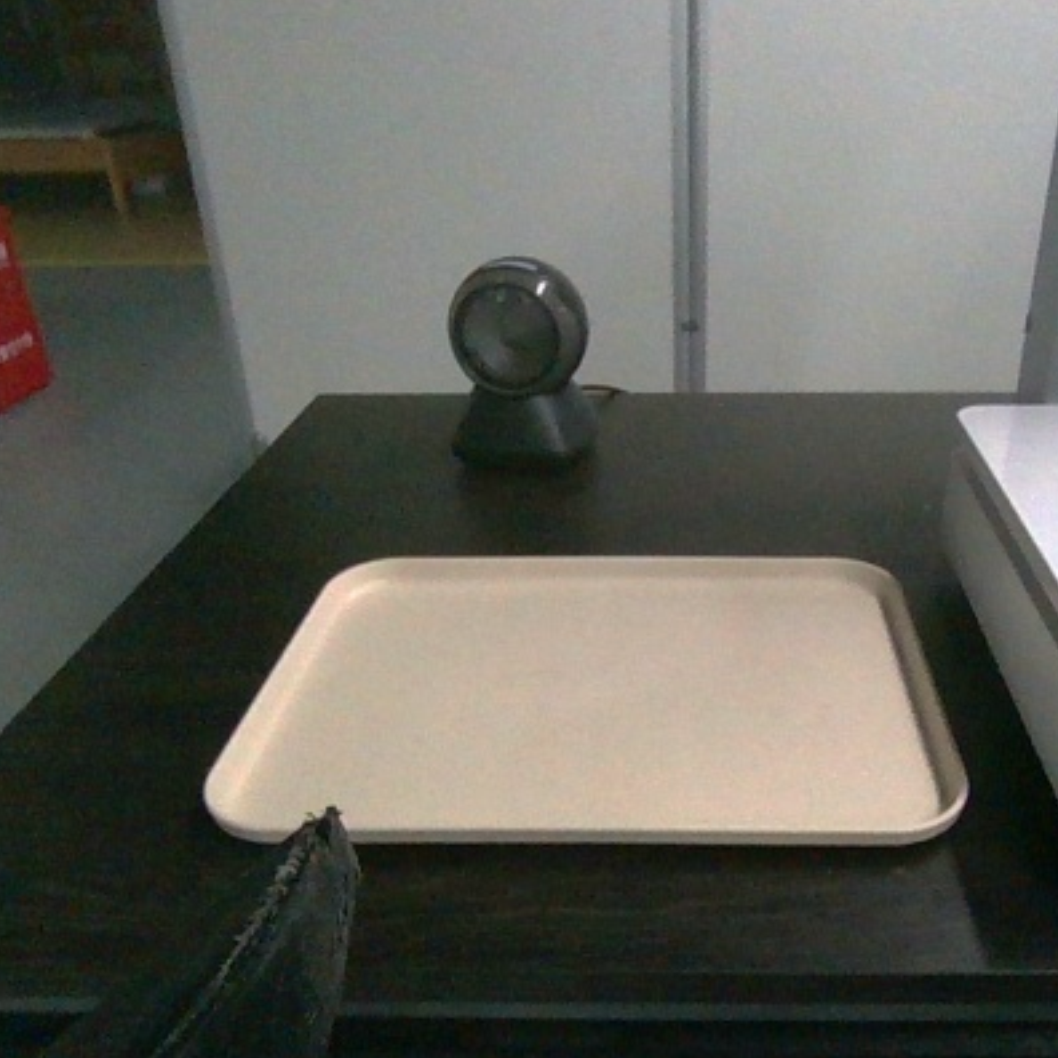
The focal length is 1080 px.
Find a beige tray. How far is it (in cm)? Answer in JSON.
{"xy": [450, 701], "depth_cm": 49.4}
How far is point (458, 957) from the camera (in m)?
0.369
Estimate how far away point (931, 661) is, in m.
0.519
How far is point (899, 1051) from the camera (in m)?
0.361
